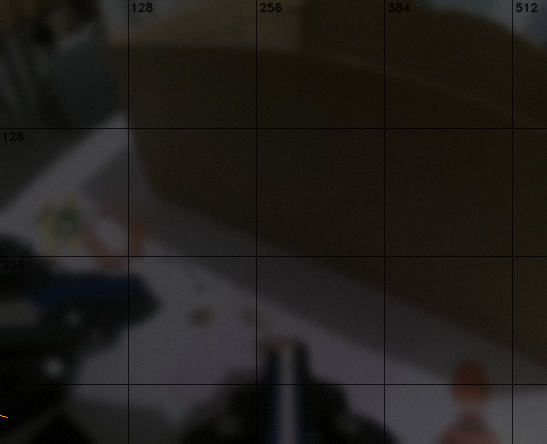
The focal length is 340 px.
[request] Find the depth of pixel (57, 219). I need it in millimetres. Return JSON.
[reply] {"estimate_mm": 222}
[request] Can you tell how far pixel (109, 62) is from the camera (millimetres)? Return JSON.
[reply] {"estimate_mm": 150}
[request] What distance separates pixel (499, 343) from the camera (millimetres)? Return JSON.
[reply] {"estimate_mm": 135}
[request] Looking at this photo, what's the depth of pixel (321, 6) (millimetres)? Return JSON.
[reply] {"estimate_mm": 272}
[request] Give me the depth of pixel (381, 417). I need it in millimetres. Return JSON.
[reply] {"estimate_mm": 120}
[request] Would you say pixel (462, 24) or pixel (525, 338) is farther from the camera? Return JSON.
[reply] {"estimate": "pixel (462, 24)"}
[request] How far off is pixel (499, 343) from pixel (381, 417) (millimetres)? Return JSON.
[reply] {"estimate_mm": 73}
